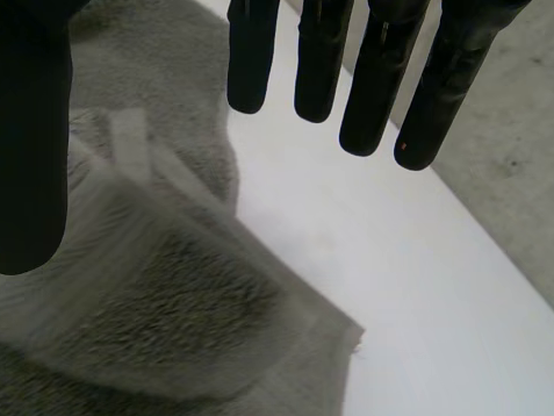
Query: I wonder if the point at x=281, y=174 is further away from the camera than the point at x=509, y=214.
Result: No
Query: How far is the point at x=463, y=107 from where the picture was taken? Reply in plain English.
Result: About 0.609 m from the camera.
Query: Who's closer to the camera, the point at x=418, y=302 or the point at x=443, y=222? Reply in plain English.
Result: The point at x=418, y=302 is closest.
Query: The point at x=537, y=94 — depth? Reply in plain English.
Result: It's about 0.561 m away.
